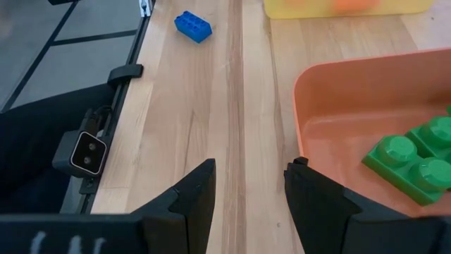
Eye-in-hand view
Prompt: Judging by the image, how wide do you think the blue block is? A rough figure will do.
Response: 35 millimetres

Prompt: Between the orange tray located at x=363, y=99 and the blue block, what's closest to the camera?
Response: the orange tray

